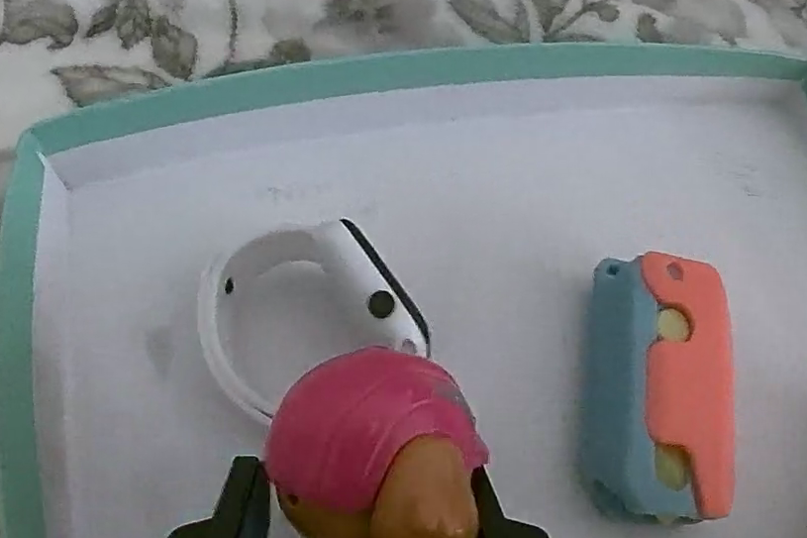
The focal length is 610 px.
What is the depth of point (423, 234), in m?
0.174
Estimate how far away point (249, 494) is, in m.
0.110
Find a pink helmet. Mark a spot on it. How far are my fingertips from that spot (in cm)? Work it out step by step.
Where the fingertips would meet: at (351, 479), depth ≈ 13.1 cm
Pink helmet: at (346, 418), depth ≈ 9.9 cm
Ahead = object depth − fingertip depth = 9.9 − 13.1 = -3.2 cm
Right of the fingertips ≈ -0.1 cm
Down from the fingertips ≈ -1.9 cm
Total distance = √(ahead² + right² + down²) = √((-3.2)² + (-0.1)² + (-1.9)²) = 3.7 cm
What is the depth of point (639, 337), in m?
0.144
